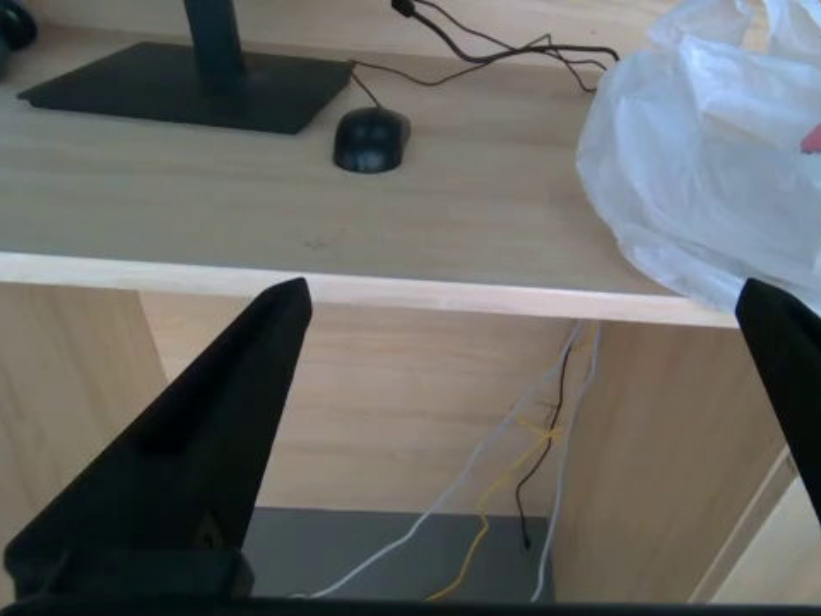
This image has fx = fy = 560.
the mouse at x=370, y=139 width across: 51mm.
the mouse at x=370, y=139 z distance from camera: 392mm.
